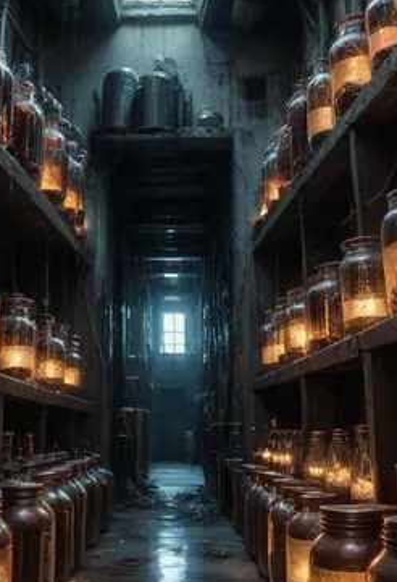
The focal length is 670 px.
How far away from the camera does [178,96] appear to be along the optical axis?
27.6ft

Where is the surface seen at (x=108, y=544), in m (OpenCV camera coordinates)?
(-0.78, 2.17, 5.91)

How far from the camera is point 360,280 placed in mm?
3286

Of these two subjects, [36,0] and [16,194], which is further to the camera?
[36,0]

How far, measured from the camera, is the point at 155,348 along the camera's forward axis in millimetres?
23474

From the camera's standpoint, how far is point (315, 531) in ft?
9.73

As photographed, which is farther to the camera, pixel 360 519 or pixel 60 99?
pixel 60 99

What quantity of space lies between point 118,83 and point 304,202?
4.20 m

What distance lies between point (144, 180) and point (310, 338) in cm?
591

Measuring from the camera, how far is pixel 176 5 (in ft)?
29.3

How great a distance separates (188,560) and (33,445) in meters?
1.54

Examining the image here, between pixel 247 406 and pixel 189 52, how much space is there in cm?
475

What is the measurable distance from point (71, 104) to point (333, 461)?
6.22 m

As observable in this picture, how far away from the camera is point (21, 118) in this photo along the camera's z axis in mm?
4645

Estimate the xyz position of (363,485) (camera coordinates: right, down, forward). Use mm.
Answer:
(770, 904, 3266)

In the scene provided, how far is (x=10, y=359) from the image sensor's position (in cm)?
426

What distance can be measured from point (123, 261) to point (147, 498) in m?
3.76

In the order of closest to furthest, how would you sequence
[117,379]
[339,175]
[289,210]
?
[339,175], [289,210], [117,379]

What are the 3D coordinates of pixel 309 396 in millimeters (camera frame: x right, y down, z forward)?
(728, 693, 4563)

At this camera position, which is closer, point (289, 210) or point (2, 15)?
point (289, 210)

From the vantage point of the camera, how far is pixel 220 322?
33.4 feet

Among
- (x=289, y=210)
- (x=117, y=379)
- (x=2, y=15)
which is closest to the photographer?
(x=289, y=210)

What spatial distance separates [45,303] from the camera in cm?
590
